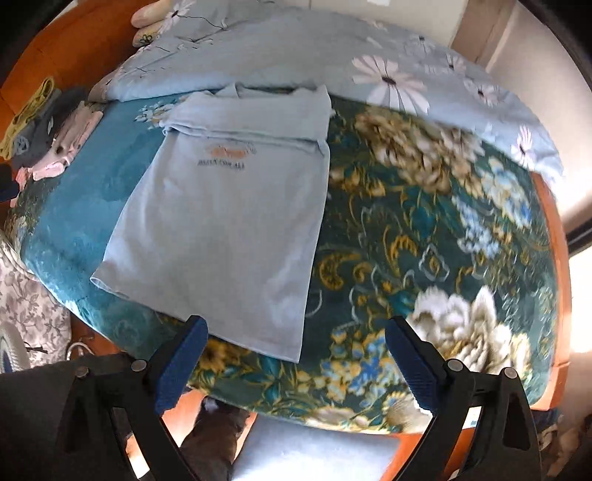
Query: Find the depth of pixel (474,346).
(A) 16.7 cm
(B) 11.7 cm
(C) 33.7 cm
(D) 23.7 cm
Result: (D)
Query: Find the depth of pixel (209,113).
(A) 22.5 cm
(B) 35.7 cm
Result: (B)
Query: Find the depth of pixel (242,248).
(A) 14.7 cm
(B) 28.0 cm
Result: (B)
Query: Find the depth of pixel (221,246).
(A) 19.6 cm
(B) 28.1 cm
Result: (B)
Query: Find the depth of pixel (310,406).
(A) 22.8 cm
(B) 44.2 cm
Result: (A)
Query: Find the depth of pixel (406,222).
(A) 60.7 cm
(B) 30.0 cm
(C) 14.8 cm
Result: (B)
